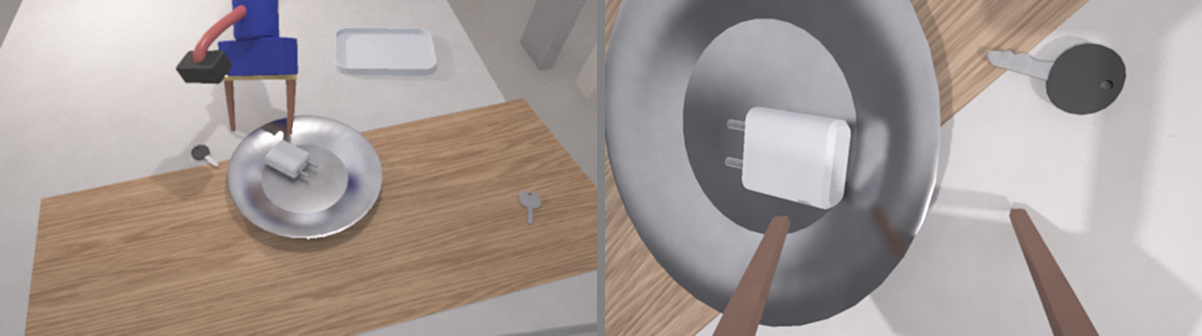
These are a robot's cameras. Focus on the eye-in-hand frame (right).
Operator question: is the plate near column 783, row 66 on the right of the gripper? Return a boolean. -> False
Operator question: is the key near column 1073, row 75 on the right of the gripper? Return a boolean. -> True
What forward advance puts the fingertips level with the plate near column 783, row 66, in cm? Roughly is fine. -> 7 cm
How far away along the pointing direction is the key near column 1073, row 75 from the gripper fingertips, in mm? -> 25 mm
